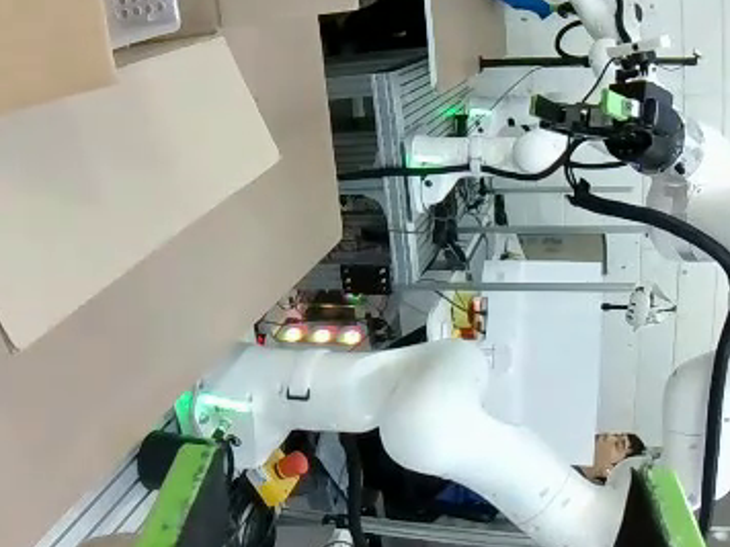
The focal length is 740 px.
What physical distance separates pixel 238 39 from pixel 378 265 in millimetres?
1291

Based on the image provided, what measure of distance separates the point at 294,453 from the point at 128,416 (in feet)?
1.57

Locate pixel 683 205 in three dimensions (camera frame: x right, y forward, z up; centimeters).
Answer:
(37.6, 82.4, 8.1)

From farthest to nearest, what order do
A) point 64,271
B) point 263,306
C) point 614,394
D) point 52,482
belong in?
point 614,394, point 263,306, point 52,482, point 64,271

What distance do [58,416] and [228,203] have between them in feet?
1.12

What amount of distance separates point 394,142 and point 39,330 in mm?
1588

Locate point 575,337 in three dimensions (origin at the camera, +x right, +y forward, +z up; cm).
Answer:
(61.5, 212.0, -18.5)

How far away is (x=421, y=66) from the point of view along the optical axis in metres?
1.99

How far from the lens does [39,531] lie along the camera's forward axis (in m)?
0.56

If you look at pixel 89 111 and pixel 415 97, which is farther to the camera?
pixel 415 97

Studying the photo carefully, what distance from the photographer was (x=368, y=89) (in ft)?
6.05

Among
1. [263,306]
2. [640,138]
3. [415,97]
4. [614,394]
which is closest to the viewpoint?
[640,138]

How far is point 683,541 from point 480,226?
2.48m

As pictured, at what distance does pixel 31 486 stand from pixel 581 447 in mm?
1870

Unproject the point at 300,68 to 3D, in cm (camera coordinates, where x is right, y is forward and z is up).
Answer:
(-9.0, 101.1, 28.6)

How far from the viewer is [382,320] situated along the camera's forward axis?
93.10 inches

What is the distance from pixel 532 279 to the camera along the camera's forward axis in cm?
219.4

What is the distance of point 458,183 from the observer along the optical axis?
2.32 meters

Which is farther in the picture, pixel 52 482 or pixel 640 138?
pixel 640 138

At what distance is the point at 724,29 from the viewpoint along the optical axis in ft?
10.13

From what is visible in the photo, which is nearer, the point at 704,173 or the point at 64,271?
the point at 64,271

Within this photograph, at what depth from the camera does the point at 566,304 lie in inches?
83.30

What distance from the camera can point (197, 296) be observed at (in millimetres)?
786
